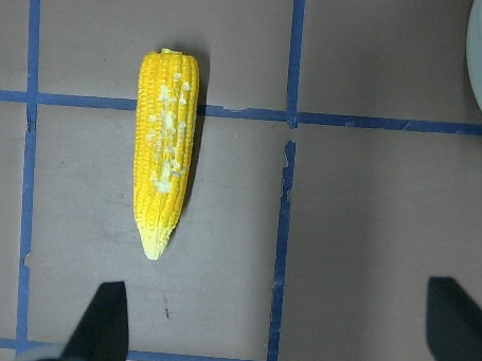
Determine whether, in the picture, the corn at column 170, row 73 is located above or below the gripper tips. above
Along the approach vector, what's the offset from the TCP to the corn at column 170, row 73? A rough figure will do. about 10 in
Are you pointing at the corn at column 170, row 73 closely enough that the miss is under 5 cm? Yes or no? no
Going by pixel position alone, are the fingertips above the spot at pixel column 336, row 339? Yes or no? yes
